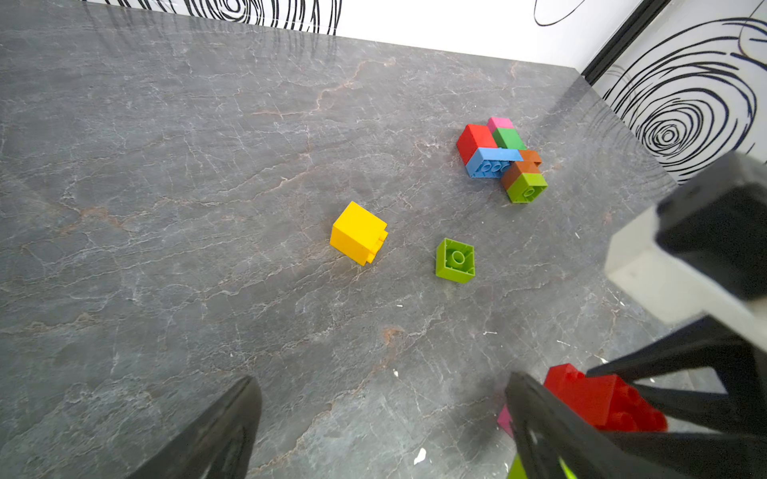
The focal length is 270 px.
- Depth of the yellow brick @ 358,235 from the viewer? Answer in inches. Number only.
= 9.1
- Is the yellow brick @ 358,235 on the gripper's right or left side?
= left
